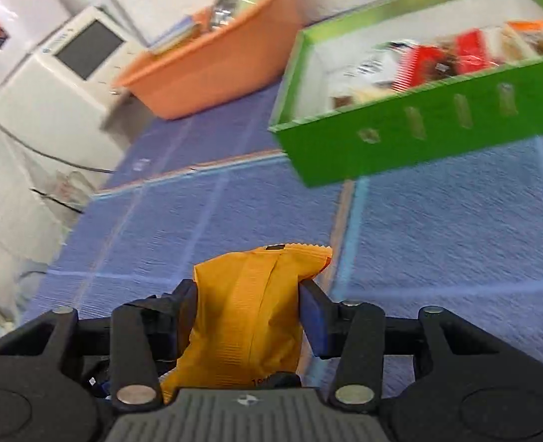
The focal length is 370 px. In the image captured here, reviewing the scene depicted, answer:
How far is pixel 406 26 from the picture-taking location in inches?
14.65

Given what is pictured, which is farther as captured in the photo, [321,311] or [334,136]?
[334,136]

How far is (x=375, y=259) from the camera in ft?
0.818

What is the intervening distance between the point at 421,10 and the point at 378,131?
0.214 m

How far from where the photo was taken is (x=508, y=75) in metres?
0.197

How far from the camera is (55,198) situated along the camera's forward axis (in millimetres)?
740

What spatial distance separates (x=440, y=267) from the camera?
21.9 cm

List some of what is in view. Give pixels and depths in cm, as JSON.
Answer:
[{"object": "box", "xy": [448, 141], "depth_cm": 25.5}, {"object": "packet", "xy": [243, 335], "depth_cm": 12.4}, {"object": "counter", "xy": [472, 230], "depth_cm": 22.1}]

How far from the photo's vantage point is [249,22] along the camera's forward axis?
0.434 meters

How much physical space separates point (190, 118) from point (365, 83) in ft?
1.157

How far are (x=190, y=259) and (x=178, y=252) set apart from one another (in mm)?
23

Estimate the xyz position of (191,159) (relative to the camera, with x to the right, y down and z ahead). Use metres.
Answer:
(-0.107, -0.082, 0.486)

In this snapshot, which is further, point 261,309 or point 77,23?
point 77,23

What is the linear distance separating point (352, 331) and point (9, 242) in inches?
44.99

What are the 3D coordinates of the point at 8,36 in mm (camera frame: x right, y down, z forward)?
(-562, -388, 575)

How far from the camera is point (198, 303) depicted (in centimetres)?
13.3

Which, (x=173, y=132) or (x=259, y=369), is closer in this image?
(x=259, y=369)

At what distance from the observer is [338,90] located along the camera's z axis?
41.6cm
